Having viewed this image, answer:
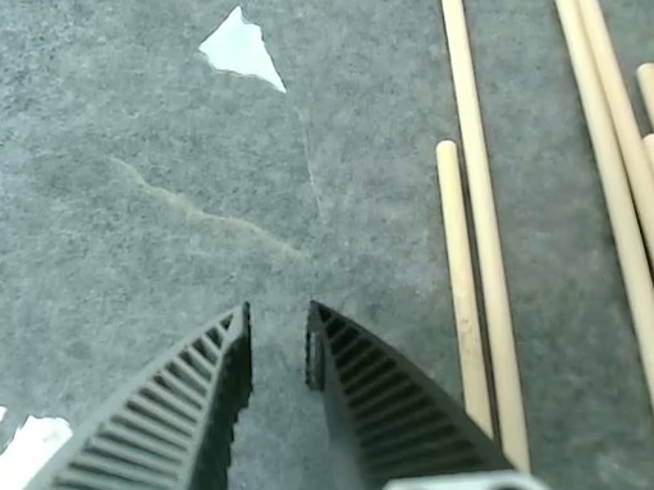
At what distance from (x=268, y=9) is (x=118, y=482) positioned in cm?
14.6

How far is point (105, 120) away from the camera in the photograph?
0.17m

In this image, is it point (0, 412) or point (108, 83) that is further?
point (108, 83)

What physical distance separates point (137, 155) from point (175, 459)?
0.11 m

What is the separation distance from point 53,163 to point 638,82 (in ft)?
0.57

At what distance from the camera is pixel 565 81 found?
0.572 feet

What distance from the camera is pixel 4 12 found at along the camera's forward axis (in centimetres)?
17.9

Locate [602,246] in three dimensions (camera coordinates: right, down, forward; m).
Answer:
(0.075, 0.000, 0.162)

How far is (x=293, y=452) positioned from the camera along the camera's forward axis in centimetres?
14.8

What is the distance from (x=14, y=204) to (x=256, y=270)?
0.241 feet

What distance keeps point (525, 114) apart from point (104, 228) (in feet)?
0.41

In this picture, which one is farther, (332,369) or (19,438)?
(19,438)

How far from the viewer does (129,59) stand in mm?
175

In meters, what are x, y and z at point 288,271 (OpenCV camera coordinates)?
(-0.011, 0.007, 0.160)

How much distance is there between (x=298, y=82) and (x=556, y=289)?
3.70 inches

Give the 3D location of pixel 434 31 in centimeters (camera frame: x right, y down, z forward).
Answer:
(3.3, -6.6, 17.8)

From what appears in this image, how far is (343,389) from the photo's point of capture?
103 mm

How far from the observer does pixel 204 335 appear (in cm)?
11.4

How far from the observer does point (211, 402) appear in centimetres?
9.7

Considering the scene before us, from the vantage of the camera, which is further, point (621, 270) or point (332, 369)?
point (621, 270)

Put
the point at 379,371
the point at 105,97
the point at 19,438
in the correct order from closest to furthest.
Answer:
the point at 379,371 → the point at 19,438 → the point at 105,97

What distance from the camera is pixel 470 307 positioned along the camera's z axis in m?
0.15

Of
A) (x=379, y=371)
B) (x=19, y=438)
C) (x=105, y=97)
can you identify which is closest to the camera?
(x=379, y=371)
